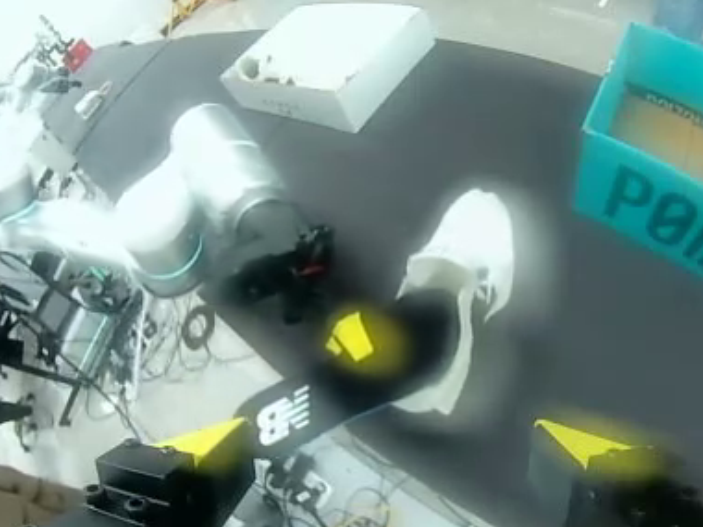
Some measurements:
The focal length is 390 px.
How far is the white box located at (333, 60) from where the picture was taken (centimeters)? About 64.5 cm.
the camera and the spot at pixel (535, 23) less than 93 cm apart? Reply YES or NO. NO
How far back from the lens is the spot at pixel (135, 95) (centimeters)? Around 129.1 cm.
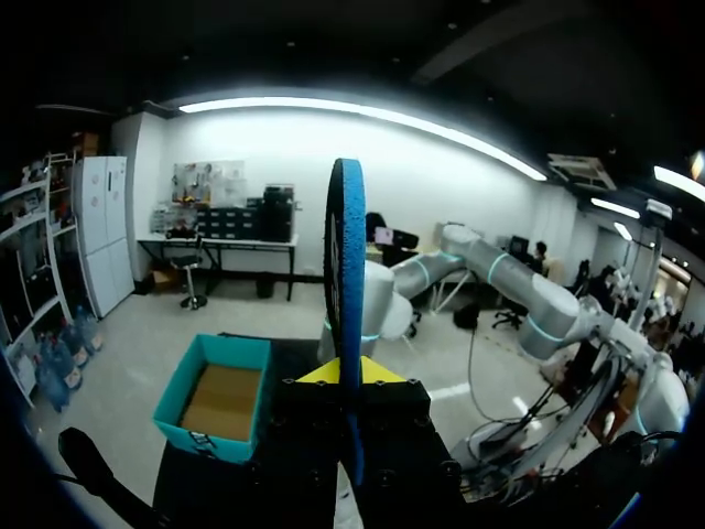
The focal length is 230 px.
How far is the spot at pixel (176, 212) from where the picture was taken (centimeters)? About 256.3 cm.
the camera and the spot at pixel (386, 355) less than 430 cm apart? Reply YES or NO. YES
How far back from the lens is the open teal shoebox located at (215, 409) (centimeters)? Around 55.3 cm.
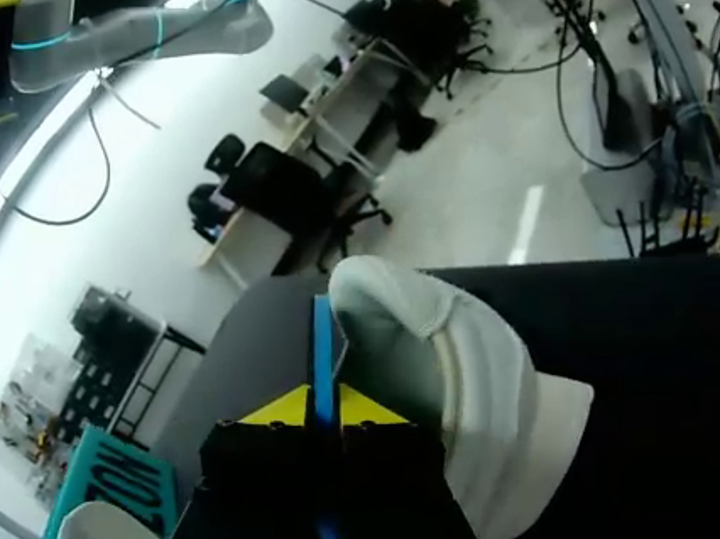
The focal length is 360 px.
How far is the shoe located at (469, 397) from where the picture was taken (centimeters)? About 10.6 cm.
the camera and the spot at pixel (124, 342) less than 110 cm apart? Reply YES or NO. NO
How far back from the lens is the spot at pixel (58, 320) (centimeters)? Around 214.6 cm.
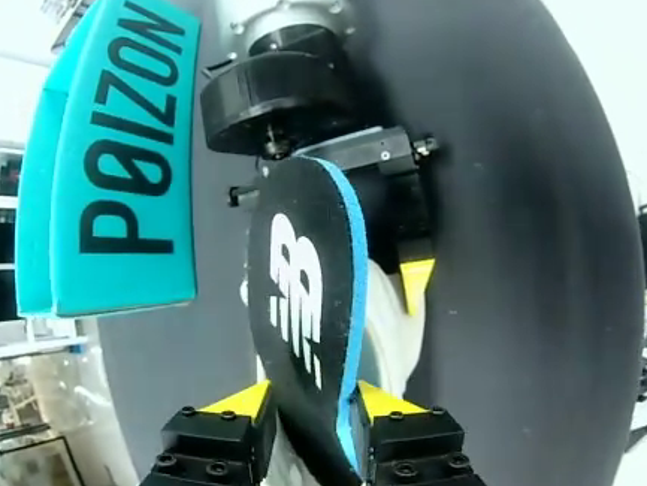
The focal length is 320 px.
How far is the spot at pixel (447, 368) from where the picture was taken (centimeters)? About 19.9 cm.
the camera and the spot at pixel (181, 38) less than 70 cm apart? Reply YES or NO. YES
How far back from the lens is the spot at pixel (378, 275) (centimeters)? Around 16.9 cm.
